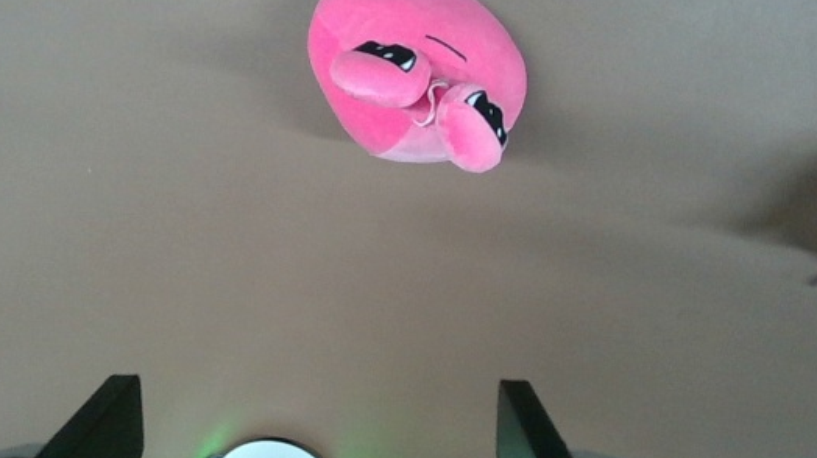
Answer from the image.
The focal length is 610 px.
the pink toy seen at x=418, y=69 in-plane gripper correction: 0.05 m to the right, 0.12 m up.
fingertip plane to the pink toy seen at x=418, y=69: 0.22 m.
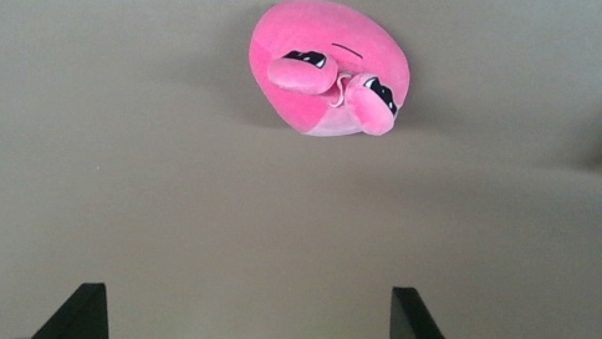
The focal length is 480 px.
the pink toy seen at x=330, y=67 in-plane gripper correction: 0.05 m to the right, 0.10 m up.
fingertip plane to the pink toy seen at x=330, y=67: 0.27 m.
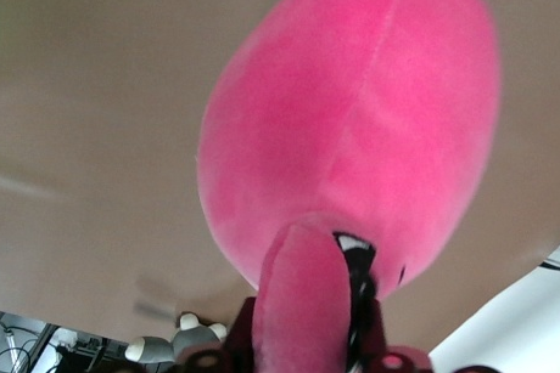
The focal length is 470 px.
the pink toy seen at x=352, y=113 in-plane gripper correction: 0.01 m to the right, 0.08 m up.
